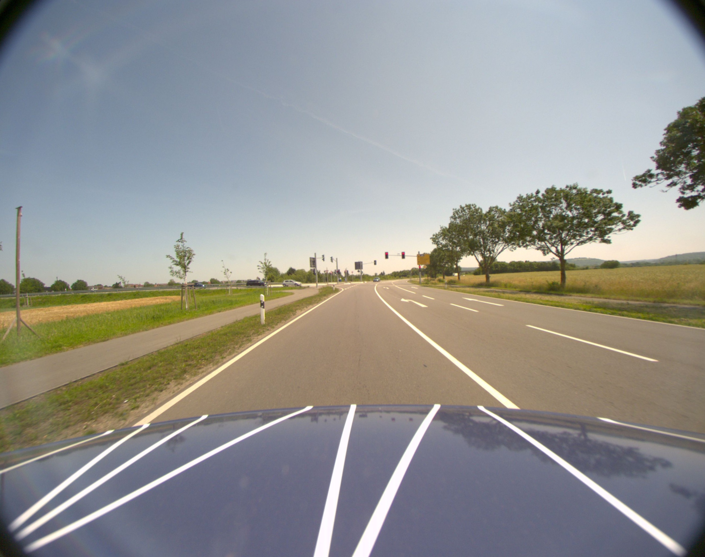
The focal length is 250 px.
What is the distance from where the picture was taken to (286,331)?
7.95 meters

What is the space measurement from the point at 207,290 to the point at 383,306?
45.6m

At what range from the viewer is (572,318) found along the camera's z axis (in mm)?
8857

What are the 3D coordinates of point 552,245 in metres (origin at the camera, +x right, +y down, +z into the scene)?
(17.65, -3.19, 22.01)

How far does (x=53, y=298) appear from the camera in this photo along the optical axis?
47057 millimetres

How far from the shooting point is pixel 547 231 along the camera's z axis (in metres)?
21.0

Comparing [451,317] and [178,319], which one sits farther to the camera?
[178,319]

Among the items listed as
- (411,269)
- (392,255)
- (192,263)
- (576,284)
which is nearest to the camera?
(192,263)

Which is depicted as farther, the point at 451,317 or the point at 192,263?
the point at 192,263

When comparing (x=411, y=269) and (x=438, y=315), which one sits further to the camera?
(x=411, y=269)

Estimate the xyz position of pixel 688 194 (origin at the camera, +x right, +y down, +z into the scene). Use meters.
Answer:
(14.65, -3.80, 10.83)

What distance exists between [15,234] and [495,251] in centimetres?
4307

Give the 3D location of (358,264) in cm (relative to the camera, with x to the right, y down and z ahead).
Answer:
(147, -476, 7163)

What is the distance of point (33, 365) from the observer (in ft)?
20.6

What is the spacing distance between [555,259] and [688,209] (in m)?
12.3

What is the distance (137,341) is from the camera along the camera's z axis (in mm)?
8295

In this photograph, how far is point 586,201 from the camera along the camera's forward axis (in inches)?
771

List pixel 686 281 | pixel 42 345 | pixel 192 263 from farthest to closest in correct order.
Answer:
pixel 686 281 > pixel 192 263 > pixel 42 345

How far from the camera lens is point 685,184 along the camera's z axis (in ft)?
38.9

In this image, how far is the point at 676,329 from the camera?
276 inches

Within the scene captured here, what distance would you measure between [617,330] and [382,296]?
14.8 m

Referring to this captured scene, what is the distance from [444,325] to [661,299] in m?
16.2

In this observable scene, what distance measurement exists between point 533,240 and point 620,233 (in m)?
6.20
